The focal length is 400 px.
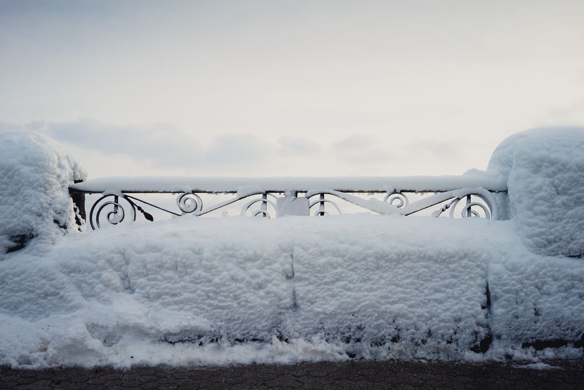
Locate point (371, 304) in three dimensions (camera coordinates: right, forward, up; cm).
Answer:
(51, 254, -70)

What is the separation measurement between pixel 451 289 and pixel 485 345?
444 mm

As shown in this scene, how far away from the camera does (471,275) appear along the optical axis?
2.61 meters

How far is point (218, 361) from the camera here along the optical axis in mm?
2463

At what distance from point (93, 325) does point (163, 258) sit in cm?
59

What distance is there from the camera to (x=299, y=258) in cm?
257

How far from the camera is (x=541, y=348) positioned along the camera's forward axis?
2662 millimetres

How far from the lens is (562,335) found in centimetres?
265

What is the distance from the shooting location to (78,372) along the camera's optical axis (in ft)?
7.80

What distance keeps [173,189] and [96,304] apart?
42.2 inches

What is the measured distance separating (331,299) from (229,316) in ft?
2.17

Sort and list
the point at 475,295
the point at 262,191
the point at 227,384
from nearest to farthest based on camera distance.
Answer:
the point at 227,384
the point at 475,295
the point at 262,191

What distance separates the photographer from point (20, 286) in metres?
2.64

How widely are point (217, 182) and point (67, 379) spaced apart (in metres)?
1.70

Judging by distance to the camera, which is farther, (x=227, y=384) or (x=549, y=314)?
(x=549, y=314)

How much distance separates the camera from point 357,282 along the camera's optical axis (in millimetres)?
2561

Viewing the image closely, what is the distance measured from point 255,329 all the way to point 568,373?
1.93m

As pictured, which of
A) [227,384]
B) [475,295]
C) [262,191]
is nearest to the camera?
[227,384]

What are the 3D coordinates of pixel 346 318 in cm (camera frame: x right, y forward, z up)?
(35, 254, -79)

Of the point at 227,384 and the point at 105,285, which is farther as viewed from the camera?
the point at 105,285

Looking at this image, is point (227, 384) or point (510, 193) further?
point (510, 193)

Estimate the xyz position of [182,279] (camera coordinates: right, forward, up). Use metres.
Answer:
(-0.71, 2.58, -0.55)

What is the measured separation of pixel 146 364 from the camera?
2.44m
